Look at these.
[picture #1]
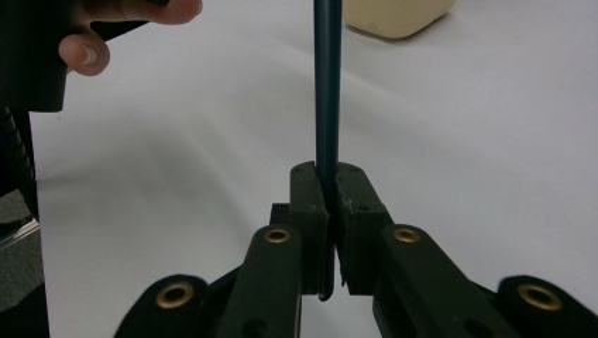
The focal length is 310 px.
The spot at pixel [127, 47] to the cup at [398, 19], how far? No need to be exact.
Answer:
32 cm
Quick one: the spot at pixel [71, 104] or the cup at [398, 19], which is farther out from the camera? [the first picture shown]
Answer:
The spot at pixel [71, 104]
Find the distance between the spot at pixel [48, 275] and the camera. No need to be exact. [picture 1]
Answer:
17 cm
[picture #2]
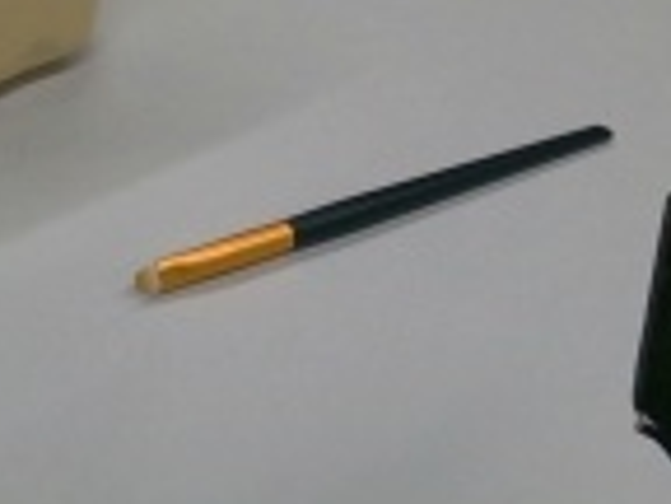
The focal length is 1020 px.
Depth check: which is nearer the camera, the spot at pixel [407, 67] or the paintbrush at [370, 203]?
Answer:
The paintbrush at [370, 203]
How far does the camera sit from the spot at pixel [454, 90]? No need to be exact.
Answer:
33 cm
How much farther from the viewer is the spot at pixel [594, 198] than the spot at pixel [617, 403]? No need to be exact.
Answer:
6 cm
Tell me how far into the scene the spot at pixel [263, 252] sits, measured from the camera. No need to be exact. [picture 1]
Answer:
6 cm
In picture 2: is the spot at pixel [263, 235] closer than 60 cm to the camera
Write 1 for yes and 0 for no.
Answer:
1
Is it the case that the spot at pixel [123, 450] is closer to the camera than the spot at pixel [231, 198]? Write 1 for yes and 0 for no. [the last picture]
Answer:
1
